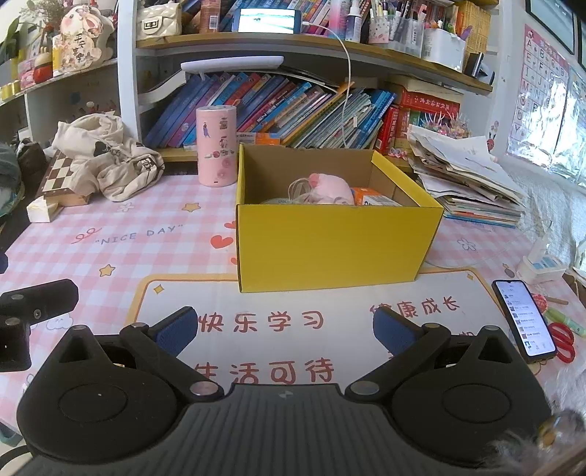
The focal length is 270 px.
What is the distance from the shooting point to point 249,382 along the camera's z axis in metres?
0.233

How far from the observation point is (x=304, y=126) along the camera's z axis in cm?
64.4

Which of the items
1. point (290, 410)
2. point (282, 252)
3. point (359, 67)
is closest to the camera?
point (290, 410)

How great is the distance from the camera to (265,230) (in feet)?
0.901

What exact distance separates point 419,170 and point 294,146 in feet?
1.054

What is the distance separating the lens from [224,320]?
29.0cm

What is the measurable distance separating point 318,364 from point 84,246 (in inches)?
15.86

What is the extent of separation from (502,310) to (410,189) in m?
0.242

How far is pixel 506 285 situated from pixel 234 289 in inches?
16.97

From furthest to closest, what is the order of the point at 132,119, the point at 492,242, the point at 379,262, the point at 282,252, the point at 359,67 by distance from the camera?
the point at 359,67
the point at 132,119
the point at 492,242
the point at 379,262
the point at 282,252

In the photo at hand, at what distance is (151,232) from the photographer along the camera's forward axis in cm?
41.5

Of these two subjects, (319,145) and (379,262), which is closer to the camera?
(379,262)

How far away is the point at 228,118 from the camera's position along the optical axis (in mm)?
489

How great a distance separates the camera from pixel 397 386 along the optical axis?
0.185 ft

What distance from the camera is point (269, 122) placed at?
2.100ft

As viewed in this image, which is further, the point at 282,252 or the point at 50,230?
the point at 50,230

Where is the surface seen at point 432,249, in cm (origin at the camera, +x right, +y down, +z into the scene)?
(25.9, 0.8, 42.7)

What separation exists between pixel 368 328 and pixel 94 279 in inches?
14.42

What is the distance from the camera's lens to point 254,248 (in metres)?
0.287

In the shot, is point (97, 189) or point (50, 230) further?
point (97, 189)

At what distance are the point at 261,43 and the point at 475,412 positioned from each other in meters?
0.712

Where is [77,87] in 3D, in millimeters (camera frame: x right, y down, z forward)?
(-747, -568, 650)

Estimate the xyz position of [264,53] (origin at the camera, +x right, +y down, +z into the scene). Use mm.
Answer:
(-49, -492, 579)
